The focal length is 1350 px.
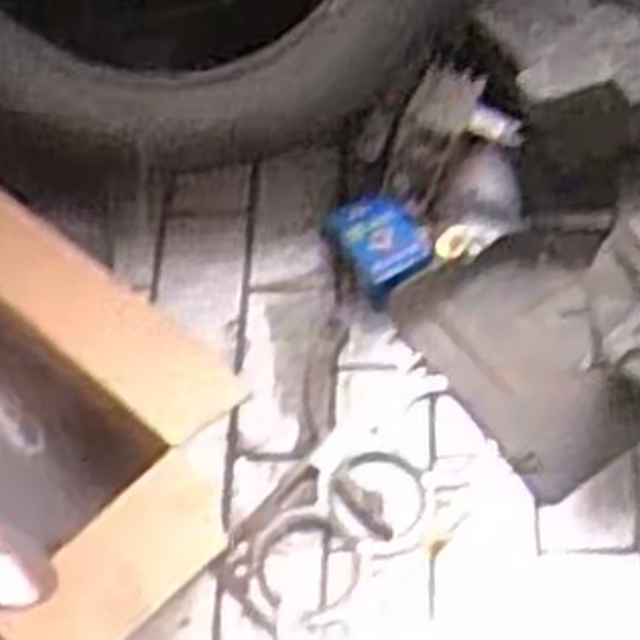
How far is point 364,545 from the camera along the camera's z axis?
1.349 metres

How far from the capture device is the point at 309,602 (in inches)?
52.50

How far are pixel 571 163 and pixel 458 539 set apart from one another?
42.7 cm

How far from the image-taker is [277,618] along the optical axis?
1.330m

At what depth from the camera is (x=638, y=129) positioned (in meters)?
1.440

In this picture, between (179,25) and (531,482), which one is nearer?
(531,482)

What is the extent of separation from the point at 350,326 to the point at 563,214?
0.895 feet

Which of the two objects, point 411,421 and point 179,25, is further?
point 179,25

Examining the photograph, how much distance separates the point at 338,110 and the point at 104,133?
0.257 meters

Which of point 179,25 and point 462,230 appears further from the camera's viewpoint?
point 179,25

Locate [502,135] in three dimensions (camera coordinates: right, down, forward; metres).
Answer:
(0.205, -0.207, 1.493)

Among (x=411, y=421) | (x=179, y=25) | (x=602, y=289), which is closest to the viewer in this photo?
(x=602, y=289)

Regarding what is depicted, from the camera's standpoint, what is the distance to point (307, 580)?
1.343m

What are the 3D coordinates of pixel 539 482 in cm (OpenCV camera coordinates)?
(22.3, 16.5, 137.3)

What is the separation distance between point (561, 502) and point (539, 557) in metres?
0.061

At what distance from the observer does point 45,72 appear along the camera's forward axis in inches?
55.56

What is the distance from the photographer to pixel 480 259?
1.453 m

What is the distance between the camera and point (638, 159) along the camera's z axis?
4.839 ft

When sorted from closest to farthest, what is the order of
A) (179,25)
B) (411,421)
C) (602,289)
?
(602,289), (411,421), (179,25)

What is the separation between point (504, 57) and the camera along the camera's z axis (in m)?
1.471

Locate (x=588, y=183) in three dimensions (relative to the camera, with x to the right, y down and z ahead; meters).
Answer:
(0.299, -0.152, 1.488)

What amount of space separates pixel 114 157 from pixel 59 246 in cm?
21.0

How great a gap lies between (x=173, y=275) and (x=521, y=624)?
1.703 ft
